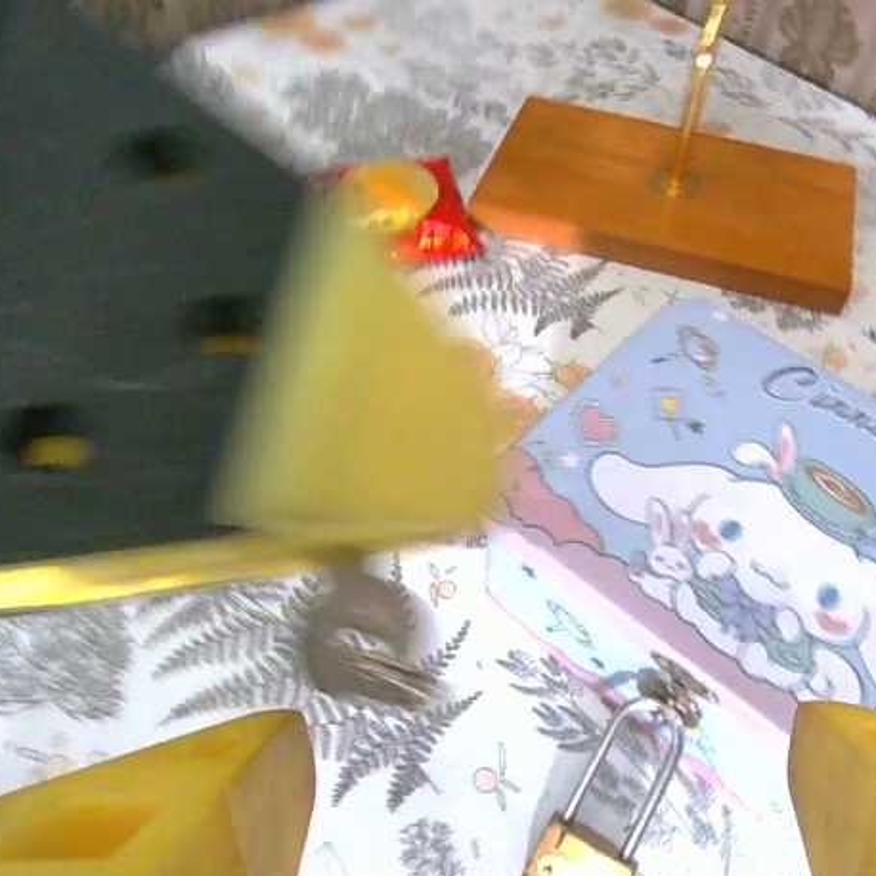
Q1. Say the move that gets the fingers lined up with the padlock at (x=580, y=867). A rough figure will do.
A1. 0.01 metres right, then 0.14 metres down

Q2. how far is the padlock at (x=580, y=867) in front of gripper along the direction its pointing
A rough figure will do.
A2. ~0.08 metres

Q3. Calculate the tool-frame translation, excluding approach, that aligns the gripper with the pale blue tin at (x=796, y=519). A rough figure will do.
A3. 0.08 metres right, then 0.05 metres down

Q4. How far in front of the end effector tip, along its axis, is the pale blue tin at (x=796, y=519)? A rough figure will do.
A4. ~0.14 metres

